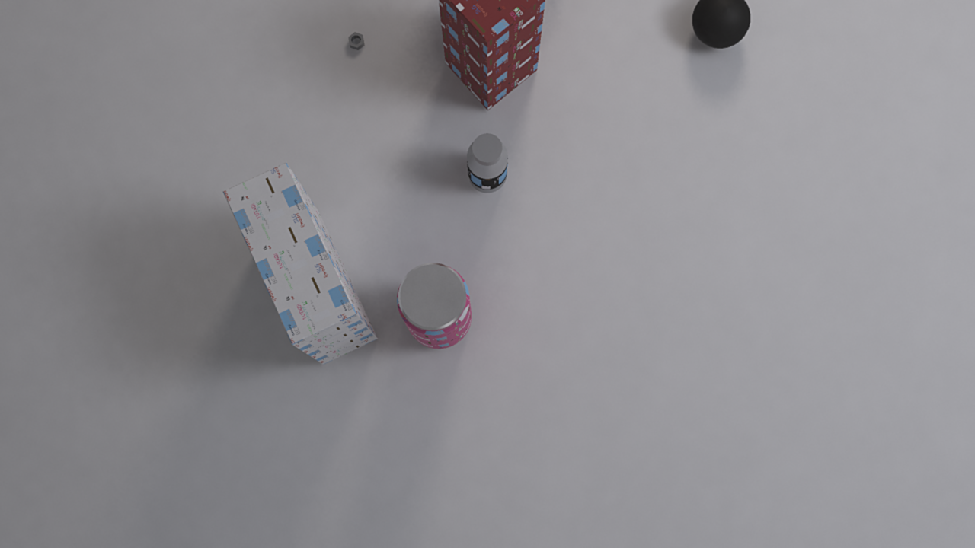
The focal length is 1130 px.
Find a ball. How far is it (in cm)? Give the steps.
Pixel: (720, 22)
Edge pixels: (692, 24), (749, 24)
Size in the image = 749 - 692 = 57 px
Real size ~ 6.0 cm
Distance from the camera = focal length * real size / size in the image = 1130 * 6.0 / 57 = 118.9 cm
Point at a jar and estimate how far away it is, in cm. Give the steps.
Pixel: (435, 305)
Edge pixels: (403, 321), (467, 289)
Size in the image = sqrt((467 - 403)**2 + (321 - 289)**2) = 72 px
Real size ~ 6.7 cm
Distance from the camera = focal length * real size / size in the image = 1130 * 6.7 / 72 = 105.2 cm
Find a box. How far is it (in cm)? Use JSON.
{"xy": [299, 265], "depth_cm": 101.3}
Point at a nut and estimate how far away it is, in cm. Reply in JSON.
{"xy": [353, 38], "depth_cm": 125.1}
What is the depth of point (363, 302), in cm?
120.4
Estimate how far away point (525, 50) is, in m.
1.153
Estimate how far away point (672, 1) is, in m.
1.261
